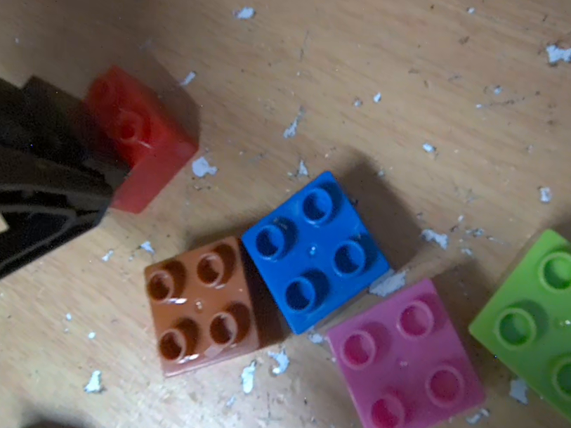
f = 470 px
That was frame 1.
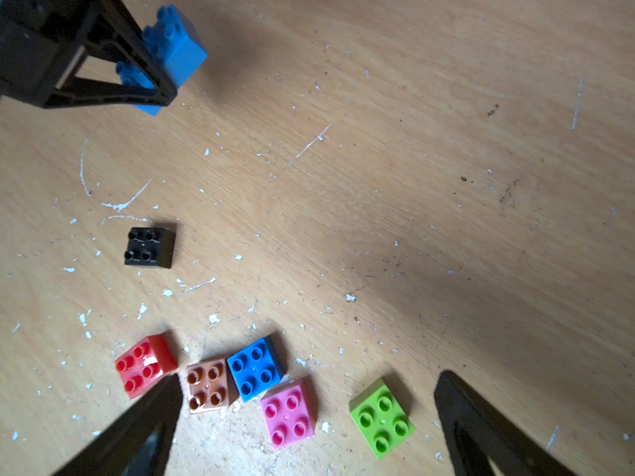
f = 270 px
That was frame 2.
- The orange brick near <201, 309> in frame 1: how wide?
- Approximately 31 millimeters.
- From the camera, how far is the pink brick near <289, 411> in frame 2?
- I'd estimate 188 millimeters.
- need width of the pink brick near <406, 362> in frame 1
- I'd put it at 31 millimeters.
